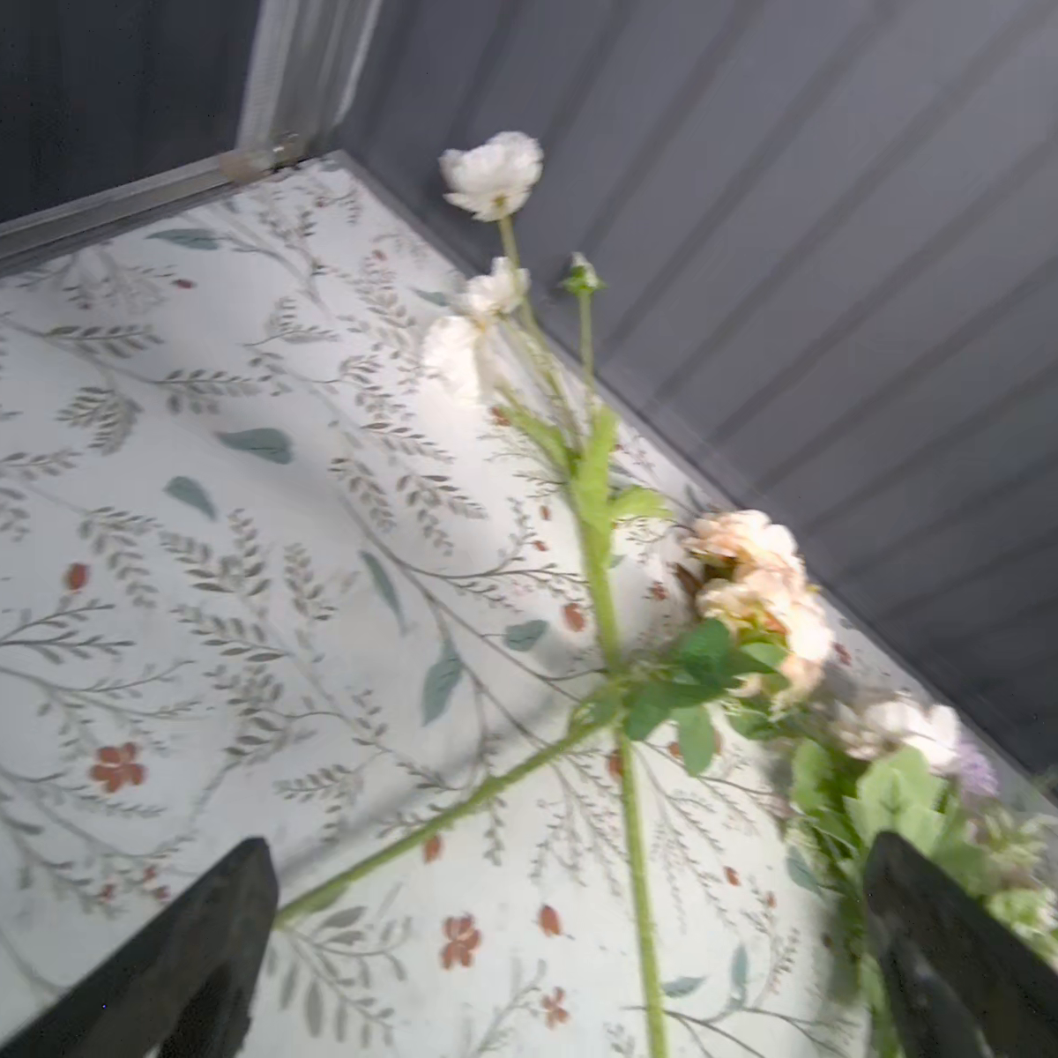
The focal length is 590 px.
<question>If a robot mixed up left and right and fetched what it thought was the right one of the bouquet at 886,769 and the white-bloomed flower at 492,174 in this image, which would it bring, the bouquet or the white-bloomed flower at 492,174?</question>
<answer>the white-bloomed flower</answer>
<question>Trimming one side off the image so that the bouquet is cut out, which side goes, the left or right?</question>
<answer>right</answer>
